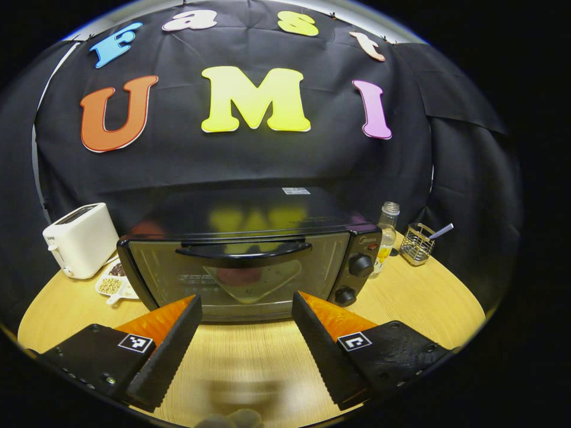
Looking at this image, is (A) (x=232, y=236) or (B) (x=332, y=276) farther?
(B) (x=332, y=276)

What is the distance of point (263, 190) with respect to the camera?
34.4cm

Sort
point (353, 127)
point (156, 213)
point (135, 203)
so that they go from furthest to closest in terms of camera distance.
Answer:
point (353, 127) → point (135, 203) → point (156, 213)

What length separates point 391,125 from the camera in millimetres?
606

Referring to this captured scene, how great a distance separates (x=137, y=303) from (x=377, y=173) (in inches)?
32.63

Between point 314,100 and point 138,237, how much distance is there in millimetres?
637

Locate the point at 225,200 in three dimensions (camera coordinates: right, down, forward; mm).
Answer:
(-94, -25, 285)

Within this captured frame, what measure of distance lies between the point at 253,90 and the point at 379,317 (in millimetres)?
708

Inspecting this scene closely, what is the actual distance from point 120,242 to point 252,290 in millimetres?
169

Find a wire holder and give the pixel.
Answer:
(417, 242)

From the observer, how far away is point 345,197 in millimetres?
637

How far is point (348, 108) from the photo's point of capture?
55.2cm

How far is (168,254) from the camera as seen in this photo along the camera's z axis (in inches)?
6.41

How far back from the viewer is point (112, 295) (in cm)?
20.7

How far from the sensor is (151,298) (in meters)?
0.182

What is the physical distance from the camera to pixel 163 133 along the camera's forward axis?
0.403 m

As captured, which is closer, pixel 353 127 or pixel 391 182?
pixel 353 127

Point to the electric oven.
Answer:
[244, 267]

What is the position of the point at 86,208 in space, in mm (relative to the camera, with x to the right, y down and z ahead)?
(-500, -21, 283)
